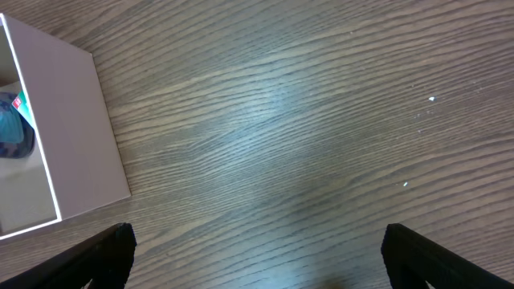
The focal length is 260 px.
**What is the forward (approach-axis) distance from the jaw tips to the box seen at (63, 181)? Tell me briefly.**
11.9 centimetres along the approach axis.

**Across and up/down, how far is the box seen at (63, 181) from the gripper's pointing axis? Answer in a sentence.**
Move the gripper 16.9 centimetres left and 5.4 centimetres down.

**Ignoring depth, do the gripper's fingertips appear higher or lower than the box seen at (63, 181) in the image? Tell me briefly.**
The gripper's fingertips are lower in the image.

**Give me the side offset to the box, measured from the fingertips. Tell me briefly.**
Estimate: 16.9 centimetres left.

